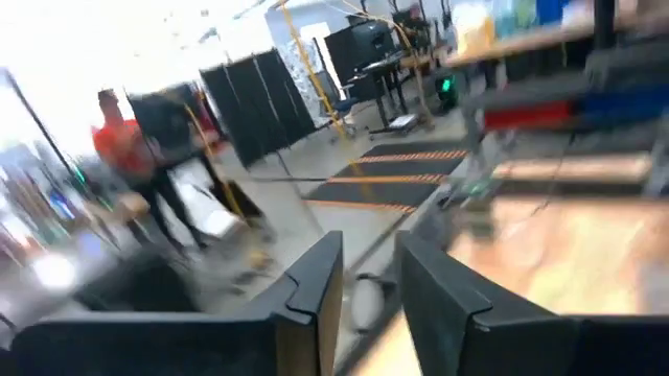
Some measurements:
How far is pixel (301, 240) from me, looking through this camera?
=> Somewhere near 297.3 cm.
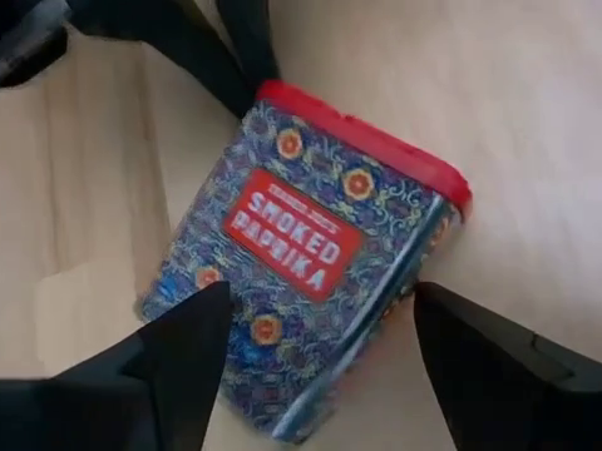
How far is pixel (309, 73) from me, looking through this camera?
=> Somewhere near 15.8 cm.
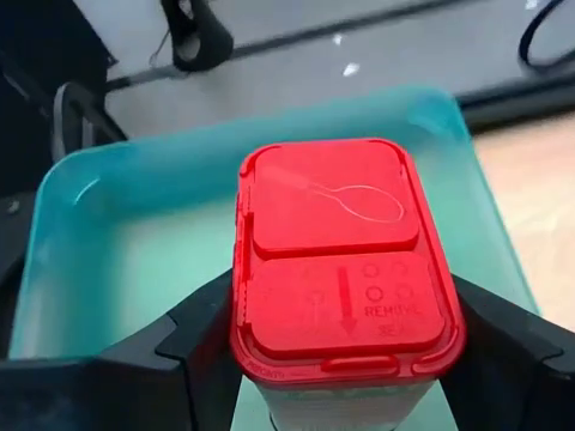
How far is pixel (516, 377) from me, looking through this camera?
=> Somewhere near 6.3 cm.
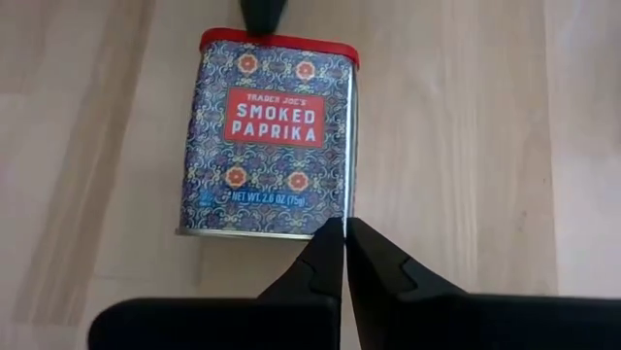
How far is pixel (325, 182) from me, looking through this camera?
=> Somewhere near 10.9 cm.
